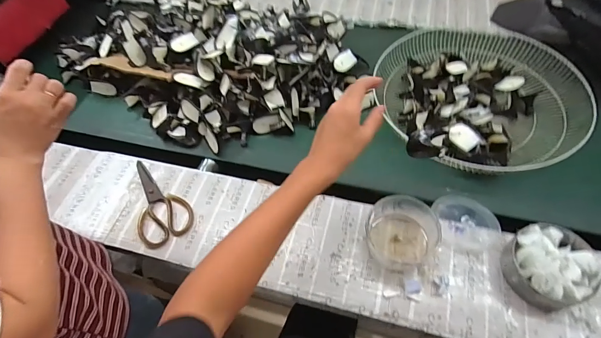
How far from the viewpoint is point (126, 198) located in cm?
70.9

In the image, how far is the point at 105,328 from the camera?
53.0 centimetres

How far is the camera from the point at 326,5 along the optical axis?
41.64 inches

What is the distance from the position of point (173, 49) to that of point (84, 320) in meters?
0.563

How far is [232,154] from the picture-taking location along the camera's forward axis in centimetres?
77.2

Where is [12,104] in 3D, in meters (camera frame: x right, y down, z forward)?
(-0.339, -0.076, 0.395)

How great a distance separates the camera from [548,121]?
2.460 ft

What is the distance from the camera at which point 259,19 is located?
0.921m

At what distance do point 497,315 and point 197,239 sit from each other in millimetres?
521

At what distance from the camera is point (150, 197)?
2.254 ft

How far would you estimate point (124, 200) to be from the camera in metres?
0.707

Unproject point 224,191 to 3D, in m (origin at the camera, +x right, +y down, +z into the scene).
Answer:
(-0.157, 0.047, 0.691)

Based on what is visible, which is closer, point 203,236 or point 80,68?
point 203,236

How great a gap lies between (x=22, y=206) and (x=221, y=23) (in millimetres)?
581

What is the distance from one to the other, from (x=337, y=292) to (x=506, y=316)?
10.28 inches

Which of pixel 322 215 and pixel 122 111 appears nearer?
pixel 322 215

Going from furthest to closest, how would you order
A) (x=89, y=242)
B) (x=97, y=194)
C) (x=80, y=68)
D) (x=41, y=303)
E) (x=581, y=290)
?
(x=80, y=68) → (x=97, y=194) → (x=89, y=242) → (x=581, y=290) → (x=41, y=303)

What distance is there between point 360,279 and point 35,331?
437 millimetres

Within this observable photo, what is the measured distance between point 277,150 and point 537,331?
0.575m

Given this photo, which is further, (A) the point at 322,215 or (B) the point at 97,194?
(B) the point at 97,194

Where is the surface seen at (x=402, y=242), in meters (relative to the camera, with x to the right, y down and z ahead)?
(0.180, 0.130, 0.597)

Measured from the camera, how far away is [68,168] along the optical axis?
2.489ft

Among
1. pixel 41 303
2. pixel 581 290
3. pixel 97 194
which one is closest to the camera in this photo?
pixel 41 303
